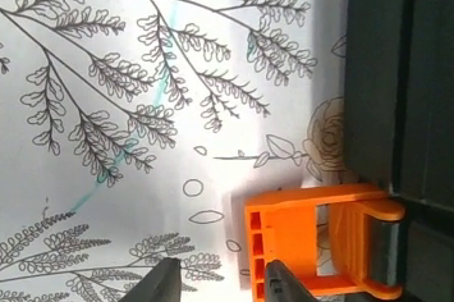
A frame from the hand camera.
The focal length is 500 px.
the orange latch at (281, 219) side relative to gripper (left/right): right
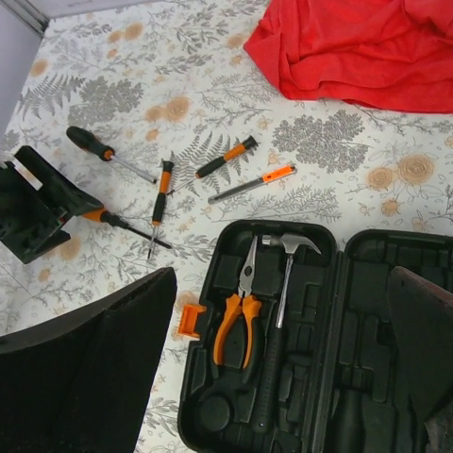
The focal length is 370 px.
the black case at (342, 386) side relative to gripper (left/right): right
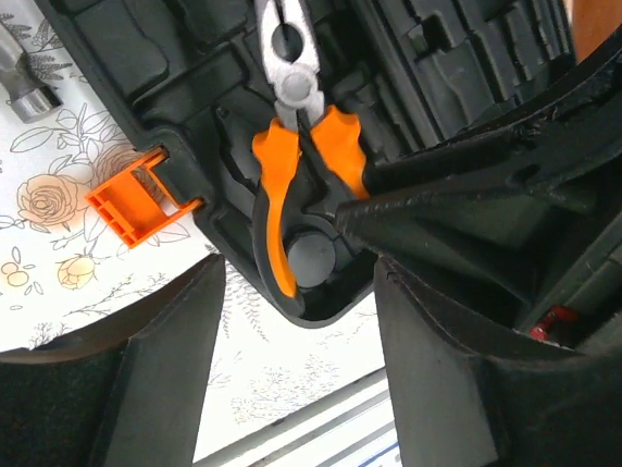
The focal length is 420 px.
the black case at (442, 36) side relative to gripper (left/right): right
